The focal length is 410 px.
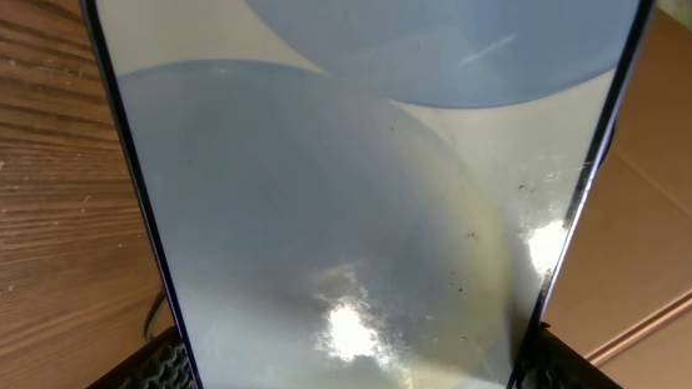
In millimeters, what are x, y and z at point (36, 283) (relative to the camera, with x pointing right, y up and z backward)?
(-128, -37, -164)

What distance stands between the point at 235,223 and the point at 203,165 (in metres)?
0.01

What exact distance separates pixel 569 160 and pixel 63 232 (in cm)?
17.0

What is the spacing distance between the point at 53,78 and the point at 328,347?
0.10 m

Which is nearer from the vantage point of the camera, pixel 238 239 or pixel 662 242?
pixel 238 239

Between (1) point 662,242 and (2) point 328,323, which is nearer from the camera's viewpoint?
(2) point 328,323

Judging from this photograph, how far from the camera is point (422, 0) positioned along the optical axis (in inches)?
2.25

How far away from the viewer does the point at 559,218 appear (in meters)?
0.07

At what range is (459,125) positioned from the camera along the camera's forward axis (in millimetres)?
65

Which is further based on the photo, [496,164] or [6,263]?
[6,263]

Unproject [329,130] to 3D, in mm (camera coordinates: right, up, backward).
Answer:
(-3, 10, -66)

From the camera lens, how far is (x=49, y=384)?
0.25m

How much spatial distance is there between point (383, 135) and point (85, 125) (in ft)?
0.34

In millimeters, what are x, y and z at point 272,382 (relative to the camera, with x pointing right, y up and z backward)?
(-17, -44, -93)

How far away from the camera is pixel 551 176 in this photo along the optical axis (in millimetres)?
69

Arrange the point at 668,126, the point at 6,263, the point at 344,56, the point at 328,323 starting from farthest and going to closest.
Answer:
the point at 668,126 → the point at 6,263 → the point at 328,323 → the point at 344,56

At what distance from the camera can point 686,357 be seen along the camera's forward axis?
74.3cm

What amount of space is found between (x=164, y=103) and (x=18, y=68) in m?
0.06

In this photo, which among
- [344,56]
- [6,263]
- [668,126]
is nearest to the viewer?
[344,56]

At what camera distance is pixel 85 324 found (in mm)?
220

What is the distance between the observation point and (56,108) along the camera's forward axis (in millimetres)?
112

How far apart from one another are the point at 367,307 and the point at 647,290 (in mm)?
896

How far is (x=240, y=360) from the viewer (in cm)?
8.9
